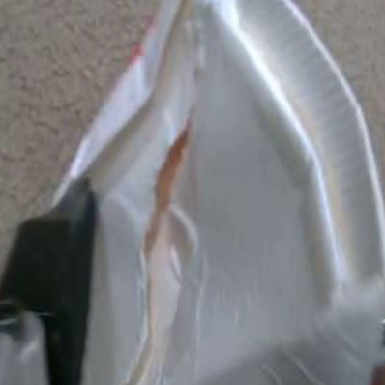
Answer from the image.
How far into the scene is point x=3, y=222, counting from the camera? -> 138 mm.
Estimate how far from the lens point x=375, y=27 is. -> 238 mm.
What's the distance to point x=150, y=117 from the camera position? -> 143 mm.
Measure the straight-line distance from point x=40, y=160 to point x=172, y=140. -> 44 mm.
i need the depth for point x=172, y=140 -> 143 mm.
